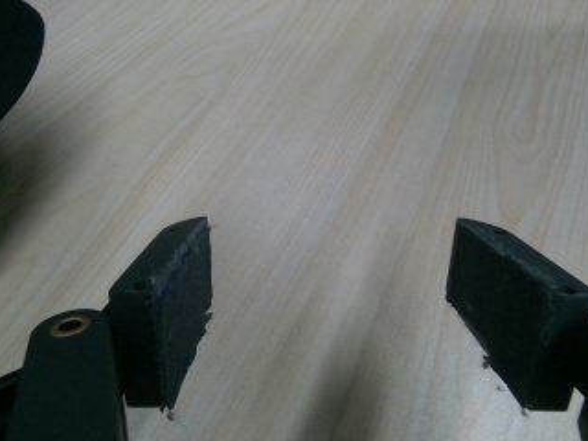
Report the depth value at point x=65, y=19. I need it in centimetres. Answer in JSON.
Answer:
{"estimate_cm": 26.6}
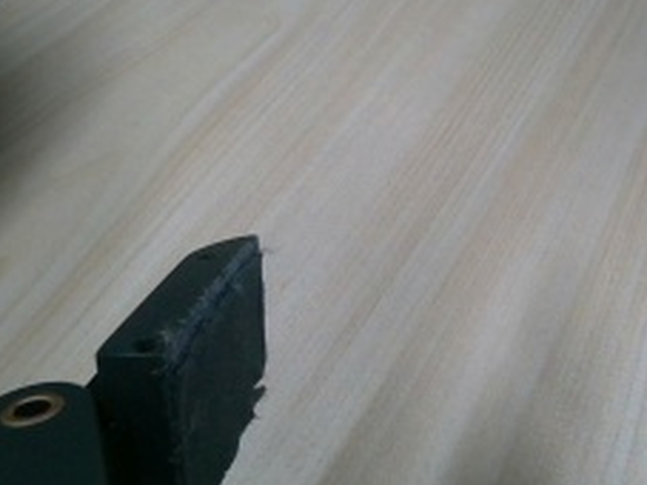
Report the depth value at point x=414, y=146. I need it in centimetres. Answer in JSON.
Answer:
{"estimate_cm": 18.0}
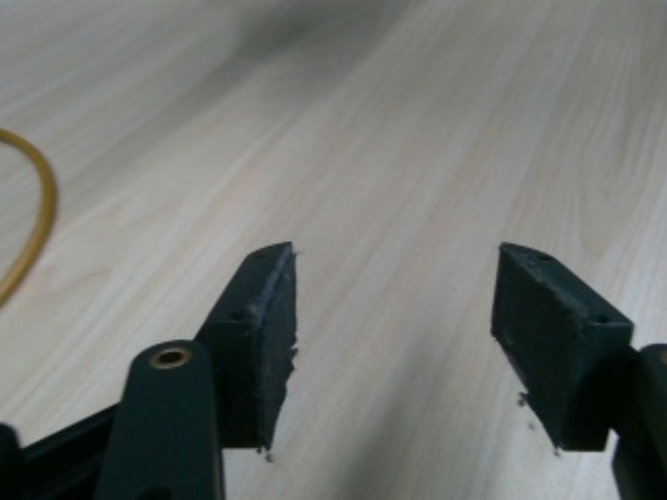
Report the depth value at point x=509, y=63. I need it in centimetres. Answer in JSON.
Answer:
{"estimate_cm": 26.4}
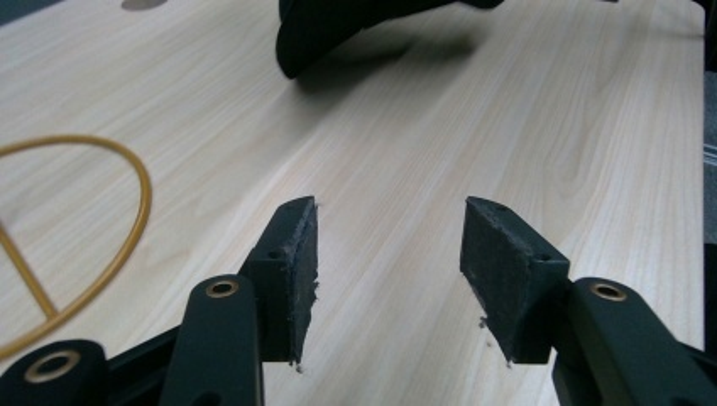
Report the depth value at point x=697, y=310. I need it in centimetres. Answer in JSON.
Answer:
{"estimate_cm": 17.3}
